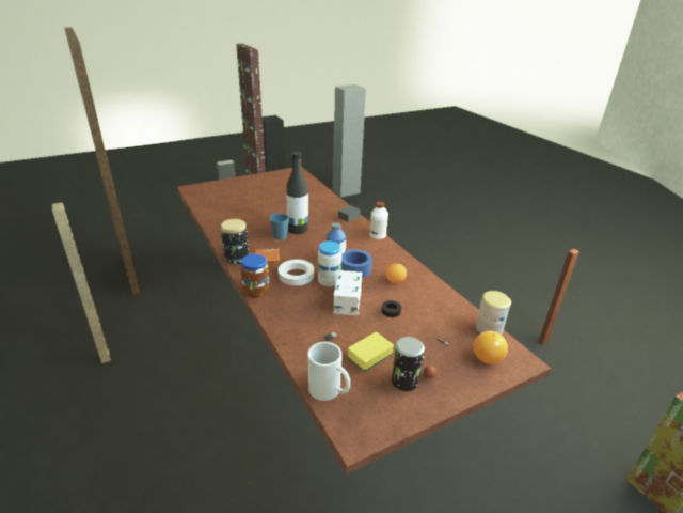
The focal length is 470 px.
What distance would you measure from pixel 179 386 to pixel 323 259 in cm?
134.5

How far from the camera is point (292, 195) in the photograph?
168.2 centimetres

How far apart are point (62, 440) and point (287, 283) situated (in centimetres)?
139.8

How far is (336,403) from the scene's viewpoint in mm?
1098

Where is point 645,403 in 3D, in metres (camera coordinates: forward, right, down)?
(2.352, 1.511, 0.730)

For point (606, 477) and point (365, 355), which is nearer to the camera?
point (365, 355)

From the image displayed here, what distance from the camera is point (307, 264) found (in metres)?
1.550

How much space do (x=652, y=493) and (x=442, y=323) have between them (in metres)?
1.337

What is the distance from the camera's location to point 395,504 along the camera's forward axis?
187.1 centimetres

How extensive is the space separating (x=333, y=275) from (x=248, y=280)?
0.855 ft

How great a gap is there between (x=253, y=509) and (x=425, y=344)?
1092 millimetres

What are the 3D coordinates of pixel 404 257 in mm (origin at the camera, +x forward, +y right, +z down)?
(1654, 222, 2)

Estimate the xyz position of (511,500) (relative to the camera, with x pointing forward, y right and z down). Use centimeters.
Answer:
(190.1, 68.5, 98.1)

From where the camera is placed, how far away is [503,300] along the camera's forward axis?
1.272 m

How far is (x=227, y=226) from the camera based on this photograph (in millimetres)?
1529

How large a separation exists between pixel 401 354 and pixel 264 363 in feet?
5.127

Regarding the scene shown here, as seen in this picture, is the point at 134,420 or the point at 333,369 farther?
the point at 134,420

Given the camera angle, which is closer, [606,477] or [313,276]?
[313,276]

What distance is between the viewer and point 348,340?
1.281 m

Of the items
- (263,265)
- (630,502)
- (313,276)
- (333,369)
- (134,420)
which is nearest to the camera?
(333,369)

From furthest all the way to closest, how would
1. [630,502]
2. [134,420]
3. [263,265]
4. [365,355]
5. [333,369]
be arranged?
[134,420] → [630,502] → [263,265] → [365,355] → [333,369]

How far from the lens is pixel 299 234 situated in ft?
5.792

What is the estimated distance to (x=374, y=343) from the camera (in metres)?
1.222
